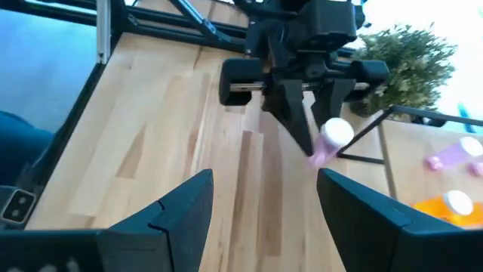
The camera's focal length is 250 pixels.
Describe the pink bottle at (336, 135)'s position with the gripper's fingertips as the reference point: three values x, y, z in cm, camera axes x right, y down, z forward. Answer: 7.8, -2.0, 13.3
